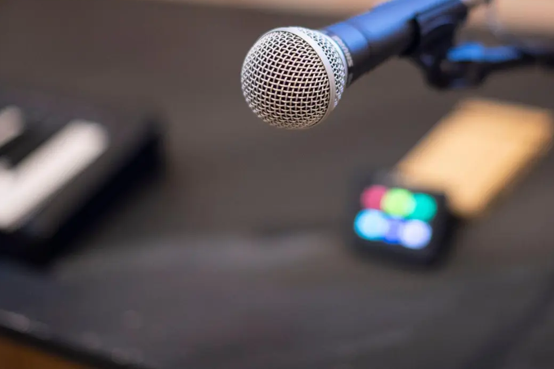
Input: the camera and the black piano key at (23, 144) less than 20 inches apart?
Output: No
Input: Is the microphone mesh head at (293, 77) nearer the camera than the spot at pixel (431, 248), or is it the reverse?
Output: microphone mesh head at (293, 77)
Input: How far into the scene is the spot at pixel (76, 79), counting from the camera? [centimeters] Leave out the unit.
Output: 107.7
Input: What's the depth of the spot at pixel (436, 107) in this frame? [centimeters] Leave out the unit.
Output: 98.7
